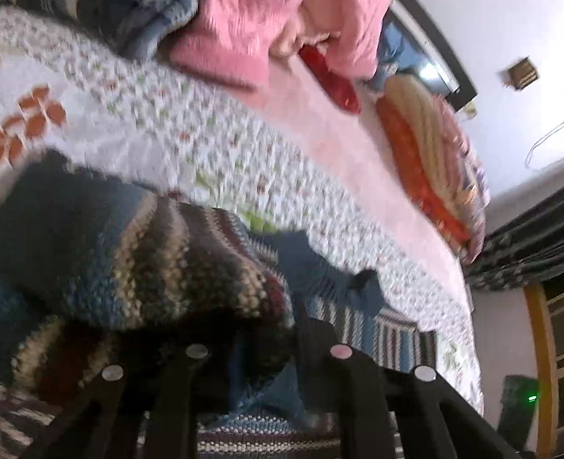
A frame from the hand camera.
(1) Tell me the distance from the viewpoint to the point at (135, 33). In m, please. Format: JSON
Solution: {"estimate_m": 0.215}
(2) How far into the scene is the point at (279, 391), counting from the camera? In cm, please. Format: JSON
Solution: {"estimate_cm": 18.8}
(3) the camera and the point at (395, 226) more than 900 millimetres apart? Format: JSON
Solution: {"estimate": false}
